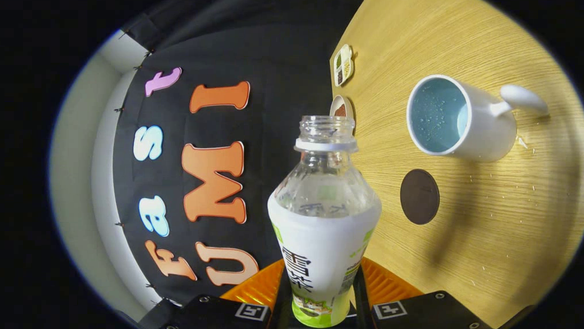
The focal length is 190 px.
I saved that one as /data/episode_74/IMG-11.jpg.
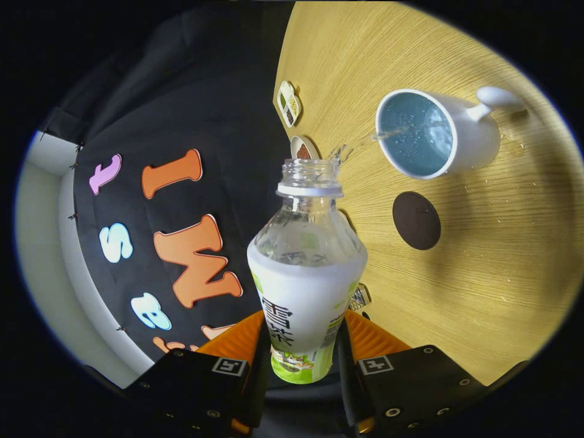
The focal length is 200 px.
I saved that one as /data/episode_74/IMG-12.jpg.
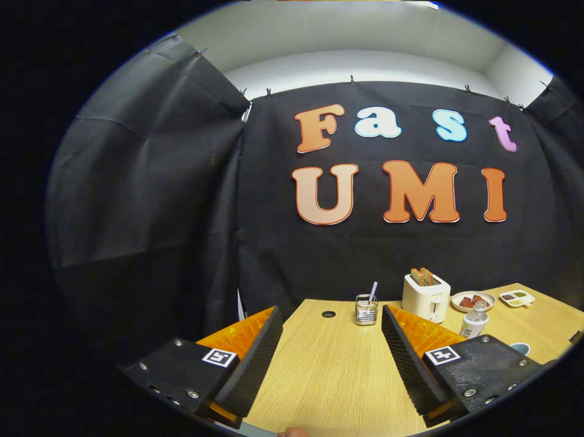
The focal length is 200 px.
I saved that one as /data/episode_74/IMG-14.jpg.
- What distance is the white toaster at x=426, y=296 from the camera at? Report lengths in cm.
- 44.5 cm
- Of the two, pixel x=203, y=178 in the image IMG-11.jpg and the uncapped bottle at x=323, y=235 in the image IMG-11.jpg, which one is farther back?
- pixel x=203, y=178 in the image IMG-11.jpg
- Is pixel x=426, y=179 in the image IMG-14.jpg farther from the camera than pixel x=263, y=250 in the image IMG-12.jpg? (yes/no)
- yes
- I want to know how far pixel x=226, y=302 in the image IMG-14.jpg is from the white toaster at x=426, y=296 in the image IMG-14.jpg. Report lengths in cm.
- 79.6 cm
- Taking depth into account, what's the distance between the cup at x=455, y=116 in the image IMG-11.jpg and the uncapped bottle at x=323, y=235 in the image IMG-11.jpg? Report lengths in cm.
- 25.0 cm
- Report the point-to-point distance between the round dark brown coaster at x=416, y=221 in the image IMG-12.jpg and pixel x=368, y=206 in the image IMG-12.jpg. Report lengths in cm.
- 14.6 cm
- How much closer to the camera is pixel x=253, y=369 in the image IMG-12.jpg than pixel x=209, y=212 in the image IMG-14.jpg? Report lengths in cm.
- 74.7 cm
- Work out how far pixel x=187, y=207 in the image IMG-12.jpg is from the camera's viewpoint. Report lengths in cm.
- 71.4 cm
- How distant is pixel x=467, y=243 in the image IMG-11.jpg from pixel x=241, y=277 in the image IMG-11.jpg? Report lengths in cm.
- 86.6 cm
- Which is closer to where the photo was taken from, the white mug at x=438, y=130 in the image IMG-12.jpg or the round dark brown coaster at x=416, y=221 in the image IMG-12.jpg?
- the white mug
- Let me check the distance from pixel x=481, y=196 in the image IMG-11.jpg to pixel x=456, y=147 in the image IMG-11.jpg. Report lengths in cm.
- 12.0 cm
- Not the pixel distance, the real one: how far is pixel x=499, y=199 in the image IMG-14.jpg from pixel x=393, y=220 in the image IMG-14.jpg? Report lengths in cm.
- 63.1 cm
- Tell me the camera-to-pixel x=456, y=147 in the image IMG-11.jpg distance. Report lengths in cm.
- 12.1 cm
